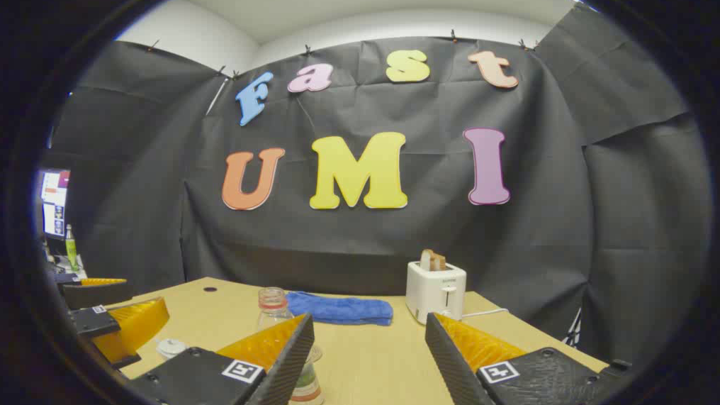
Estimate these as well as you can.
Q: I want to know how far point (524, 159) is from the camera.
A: 26.8 inches
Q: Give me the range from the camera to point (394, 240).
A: 30.7 inches
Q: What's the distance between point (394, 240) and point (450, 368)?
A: 27.9 inches
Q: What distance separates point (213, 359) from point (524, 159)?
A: 36.9 inches
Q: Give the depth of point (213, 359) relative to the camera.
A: 2.3 inches
